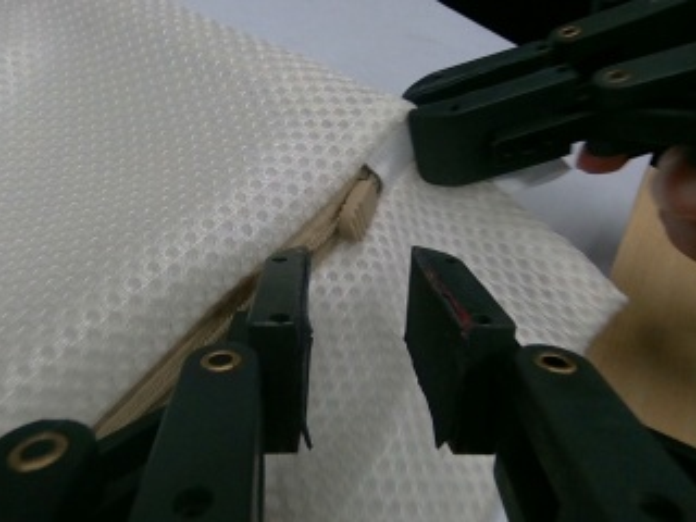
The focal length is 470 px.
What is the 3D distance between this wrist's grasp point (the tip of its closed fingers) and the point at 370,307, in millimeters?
5

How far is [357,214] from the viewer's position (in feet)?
0.40

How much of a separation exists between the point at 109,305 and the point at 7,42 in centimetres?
15.0

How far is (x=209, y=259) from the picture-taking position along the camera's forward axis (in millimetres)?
96

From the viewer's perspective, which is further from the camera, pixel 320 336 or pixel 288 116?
pixel 288 116

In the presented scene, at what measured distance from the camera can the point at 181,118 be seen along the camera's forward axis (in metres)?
0.14

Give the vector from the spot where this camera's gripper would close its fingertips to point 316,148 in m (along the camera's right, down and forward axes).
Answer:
(-0.010, -0.038, 0.013)

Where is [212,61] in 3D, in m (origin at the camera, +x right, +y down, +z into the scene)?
(-0.044, -0.065, 0.150)

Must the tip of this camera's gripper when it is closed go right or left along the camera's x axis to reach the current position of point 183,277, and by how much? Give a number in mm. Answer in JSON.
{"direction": "left", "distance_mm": 35}

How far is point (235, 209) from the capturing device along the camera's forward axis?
108 mm

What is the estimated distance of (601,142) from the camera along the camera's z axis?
0.414ft

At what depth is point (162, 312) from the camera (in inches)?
3.60

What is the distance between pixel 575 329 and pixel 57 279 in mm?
135

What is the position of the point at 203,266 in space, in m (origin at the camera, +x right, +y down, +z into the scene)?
(-0.030, 0.001, 0.096)

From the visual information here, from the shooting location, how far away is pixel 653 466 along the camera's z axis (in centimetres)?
4.9

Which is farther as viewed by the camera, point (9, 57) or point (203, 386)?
point (9, 57)

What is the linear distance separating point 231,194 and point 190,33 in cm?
7.7

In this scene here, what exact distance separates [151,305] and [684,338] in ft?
0.76

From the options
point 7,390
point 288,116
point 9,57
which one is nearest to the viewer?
point 7,390

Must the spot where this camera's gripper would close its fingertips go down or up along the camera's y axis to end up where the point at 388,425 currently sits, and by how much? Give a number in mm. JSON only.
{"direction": "down", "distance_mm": 29}

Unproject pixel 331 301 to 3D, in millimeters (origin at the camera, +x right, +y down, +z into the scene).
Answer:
(-4, 9, 109)

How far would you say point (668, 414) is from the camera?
192 millimetres

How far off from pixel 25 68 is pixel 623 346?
0.26 metres

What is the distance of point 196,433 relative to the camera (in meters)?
0.05

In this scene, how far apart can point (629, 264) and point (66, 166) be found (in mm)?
245

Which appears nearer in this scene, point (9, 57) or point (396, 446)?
point (396, 446)

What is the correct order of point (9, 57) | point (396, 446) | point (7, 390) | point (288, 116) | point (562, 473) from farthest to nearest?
point (9, 57) → point (288, 116) → point (396, 446) → point (7, 390) → point (562, 473)
